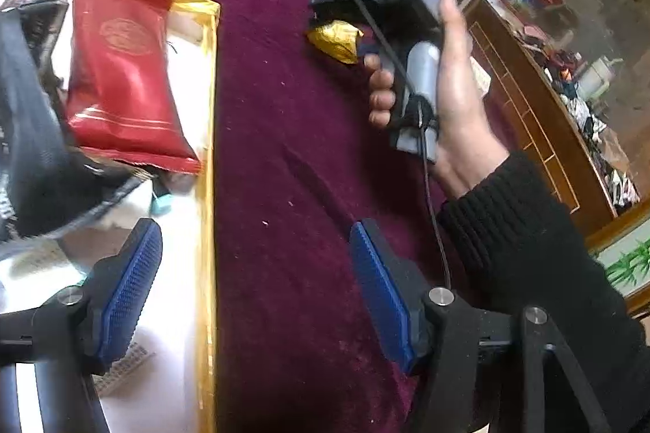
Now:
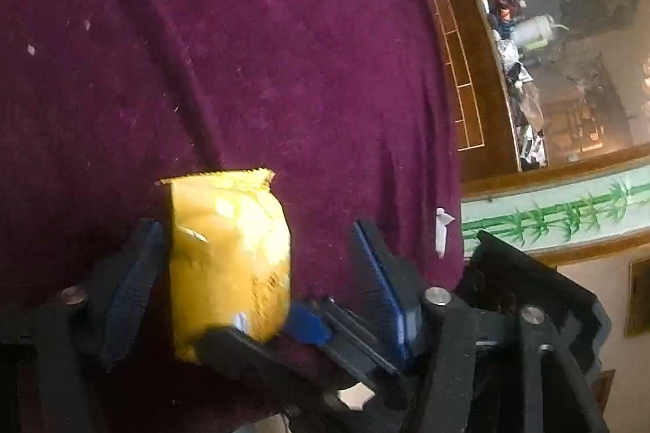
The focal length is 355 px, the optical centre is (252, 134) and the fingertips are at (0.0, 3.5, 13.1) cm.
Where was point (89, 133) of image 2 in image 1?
[309, 266]
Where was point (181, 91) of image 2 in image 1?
[349, 232]
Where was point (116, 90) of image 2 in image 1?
[315, 238]
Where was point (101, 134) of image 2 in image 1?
[315, 266]
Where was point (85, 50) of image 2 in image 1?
[294, 217]
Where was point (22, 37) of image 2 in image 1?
[258, 216]
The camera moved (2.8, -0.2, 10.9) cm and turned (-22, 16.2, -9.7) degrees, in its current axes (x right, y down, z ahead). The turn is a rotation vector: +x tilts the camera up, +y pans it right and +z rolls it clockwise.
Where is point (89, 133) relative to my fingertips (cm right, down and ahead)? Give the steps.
Match in image 1: (309, 266)
Lens distortion: too large to triangulate
Depth by eye ≈ 13.2 cm
Right of the camera ≈ -6.5 cm
Down from the camera ≈ 0.0 cm
From the fingertips = (right, down, depth) - fingertips = (-6.5, 0.0, 13.2) - (0.0, 3.5, 13.1) = (-6.5, -3.5, 0.1) cm
Between the fingers? no
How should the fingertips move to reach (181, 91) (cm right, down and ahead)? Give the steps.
Match in image 1: (349, 232)
Lens distortion: too large to triangulate
Depth by eye ≈ 16.9 cm
Right of the camera = (x - centre x) × depth / focal length = (181 - 252) × 16.9 / 355 = -3.4 cm
Down from the camera = (y - centre y) × depth / focal length = (91 - 134) × 16.9 / 355 = -2.0 cm
From the fingertips = (right, down, depth) - fingertips = (-3.4, -2.0, 16.9) - (0.0, 3.5, 13.1) = (-3.4, -5.5, 3.8) cm
Between the fingers? no
